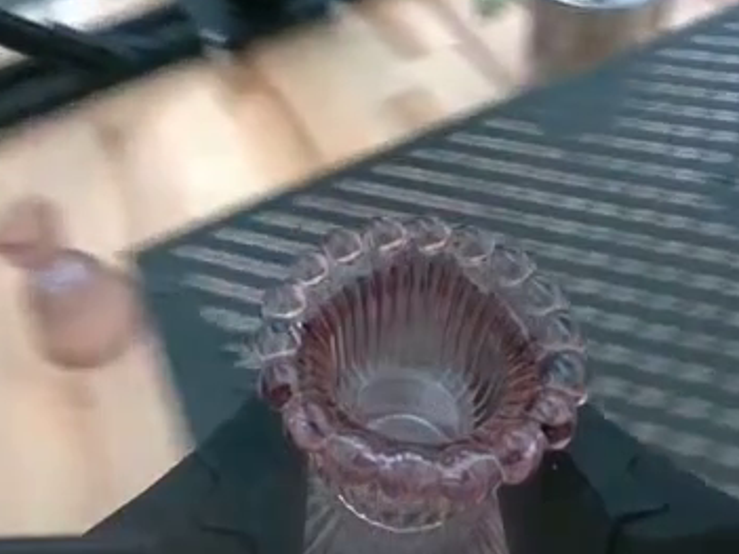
Work out how far pixel x=335, y=384 is from the camera's viewpoint.
Answer: Approximately 9.1 centimeters.
Depth to pixel x=367, y=201, please.
Answer: Approximately 25.2 centimeters.
Pixel x=643, y=226 closer than pixel x=310, y=329?
Answer: Nope.
Tell me how far into the scene pixel x=521, y=142 sits, measured from the camera.
Answer: Approximately 26.4 centimeters.
Which of pixel x=154, y=407 or pixel x=729, y=68 is the shorter distance from the camera?
Answer: Pixel x=729, y=68.
Report the point-to-point distance between pixel x=521, y=142 and pixel x=154, y=407.
Answer: Approximately 23.7 centimeters.
